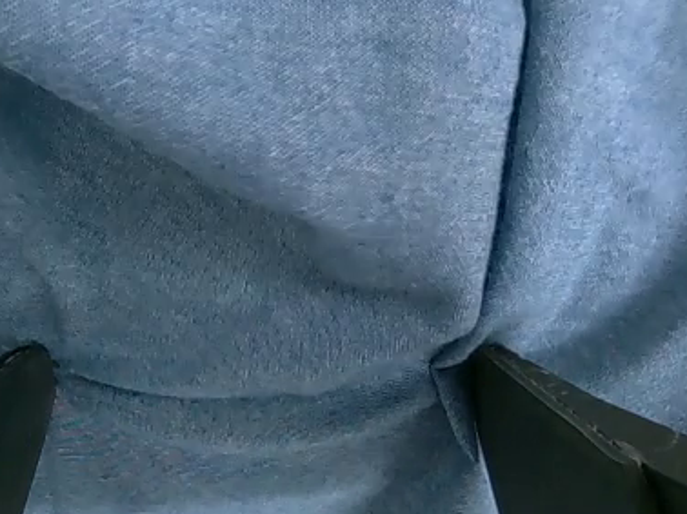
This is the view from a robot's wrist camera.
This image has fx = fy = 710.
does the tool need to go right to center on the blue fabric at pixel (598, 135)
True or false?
true

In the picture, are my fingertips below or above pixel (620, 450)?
above

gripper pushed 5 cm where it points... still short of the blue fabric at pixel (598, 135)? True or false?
false

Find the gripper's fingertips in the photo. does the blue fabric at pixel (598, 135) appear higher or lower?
higher

